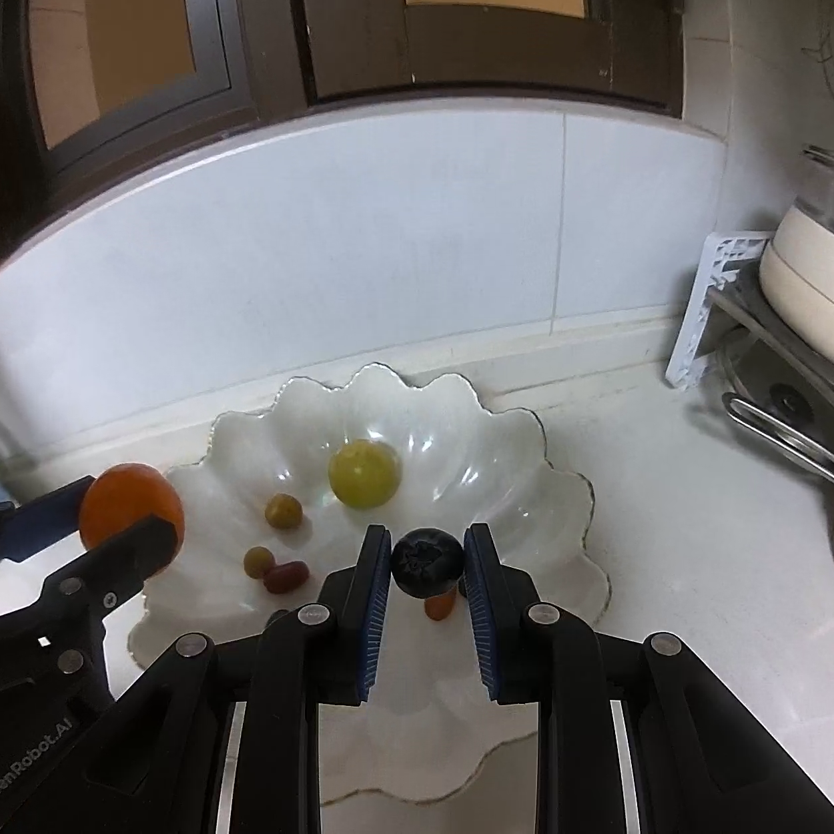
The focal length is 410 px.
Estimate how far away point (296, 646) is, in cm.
6.7
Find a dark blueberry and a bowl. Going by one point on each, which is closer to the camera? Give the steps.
Dark blueberry: at (426, 558), depth ≈ 11.0 cm
Bowl: at (426, 730), depth ≈ 18.5 cm
Compare the depths: 11.0 < 18.5
Closer: dark blueberry
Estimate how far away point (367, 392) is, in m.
0.30
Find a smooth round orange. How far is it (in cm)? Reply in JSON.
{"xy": [129, 492], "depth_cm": 11.4}
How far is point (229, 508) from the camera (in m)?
0.27
